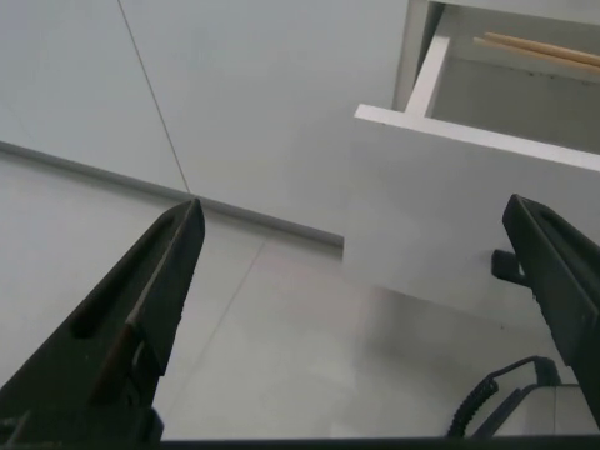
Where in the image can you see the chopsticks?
[584,59]

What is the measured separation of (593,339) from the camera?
0.284 feet

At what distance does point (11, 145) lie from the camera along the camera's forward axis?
1028 mm

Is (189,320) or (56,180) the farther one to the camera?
(56,180)

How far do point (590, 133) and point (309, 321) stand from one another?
1.791 feet

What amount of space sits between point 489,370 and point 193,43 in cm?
70.6

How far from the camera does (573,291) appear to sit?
93 mm

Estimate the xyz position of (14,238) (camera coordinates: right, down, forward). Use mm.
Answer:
(-622, 29, 936)

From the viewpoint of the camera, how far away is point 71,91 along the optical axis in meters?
0.740

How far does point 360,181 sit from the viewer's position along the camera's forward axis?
34.6 cm

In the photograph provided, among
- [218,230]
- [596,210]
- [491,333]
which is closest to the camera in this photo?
[596,210]

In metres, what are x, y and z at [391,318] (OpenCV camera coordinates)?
(0.173, 0.176, 0.774)

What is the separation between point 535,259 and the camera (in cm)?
11.2

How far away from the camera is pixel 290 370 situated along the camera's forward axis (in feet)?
2.388

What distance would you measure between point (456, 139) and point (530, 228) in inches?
7.28

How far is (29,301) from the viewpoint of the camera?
838 millimetres

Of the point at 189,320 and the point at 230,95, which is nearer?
the point at 230,95

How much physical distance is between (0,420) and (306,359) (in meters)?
0.706
